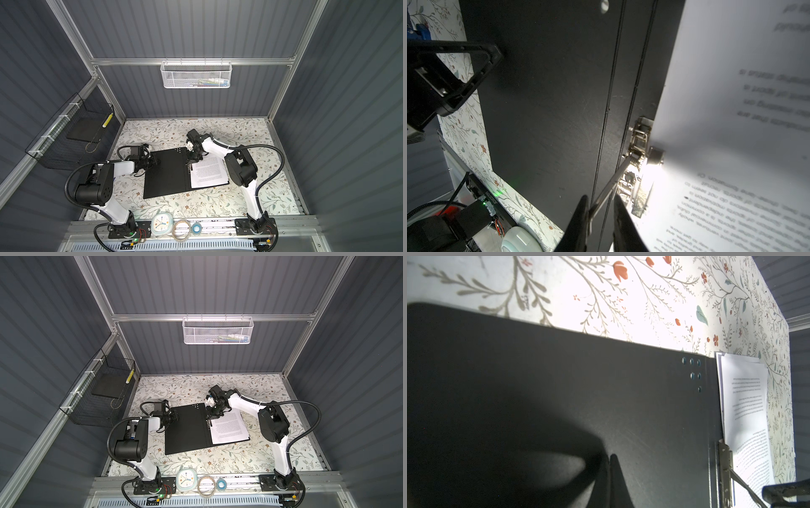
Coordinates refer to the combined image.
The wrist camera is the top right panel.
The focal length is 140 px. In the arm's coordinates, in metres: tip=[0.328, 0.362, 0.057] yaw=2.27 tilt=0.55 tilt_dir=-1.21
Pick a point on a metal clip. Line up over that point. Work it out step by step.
Metal clip: pixel (638, 152)
Spot straight below the gripper: (599, 204)
Error right in the image ~ 0.013 m
Error up in the image ~ 0.020 m
Image right, in the arm's axes = (cos(yaw), sin(yaw)) = (cos(2.27), sin(2.27)) = (-0.644, 0.765)
Image up, in the arm's axes = (-sin(yaw), cos(yaw)) = (-0.765, -0.644)
Move = error right * image right + error up * image up = 0.013 * (-0.644, 0.765) + 0.020 * (-0.765, -0.644) = (-0.024, -0.003) m
Target = tip + move = (0.328, 0.362) + (-0.024, -0.003) = (0.304, 0.359) m
Distance to move = sqrt((-0.024)**2 + (-0.003)**2) = 0.024 m
Lined up already (within 0.02 m)? 0.024 >= 0.02, so no
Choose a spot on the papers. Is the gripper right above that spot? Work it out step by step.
Papers: pixel (734, 131)
Spot straight below the gripper: (599, 204)
Error right in the image ~ 0.067 m
Error up in the image ~ 0.048 m
Image right, in the arm's axes = (cos(yaw), sin(yaw)) = (cos(2.27), sin(2.27)) = (-0.644, 0.765)
Image up, in the arm's axes = (-sin(yaw), cos(yaw)) = (-0.765, -0.644)
Move = error right * image right + error up * image up = 0.067 * (-0.644, 0.765) + 0.048 * (-0.765, -0.644) = (-0.080, 0.020) m
Target = tip + move = (0.328, 0.362) + (-0.080, 0.020) = (0.248, 0.382) m
Distance to move = sqrt((-0.080)**2 + 0.020**2) = 0.082 m
Lined up (within 0.02 m)? 0.082 >= 0.02, so no
